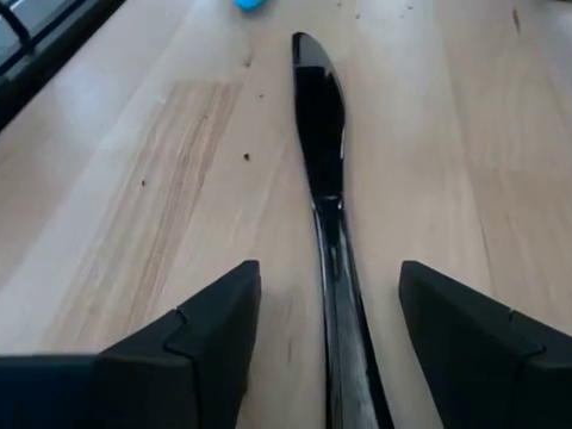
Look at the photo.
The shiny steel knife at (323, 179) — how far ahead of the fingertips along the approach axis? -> I'd say 1.3 in.
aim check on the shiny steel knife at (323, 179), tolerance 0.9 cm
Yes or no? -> No.
